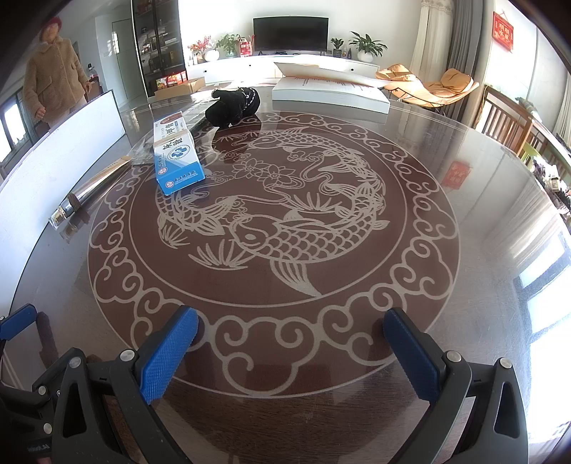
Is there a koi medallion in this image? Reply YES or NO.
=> YES.
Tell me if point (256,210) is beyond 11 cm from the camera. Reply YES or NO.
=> YES.
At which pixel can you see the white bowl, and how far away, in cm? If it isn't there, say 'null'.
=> null
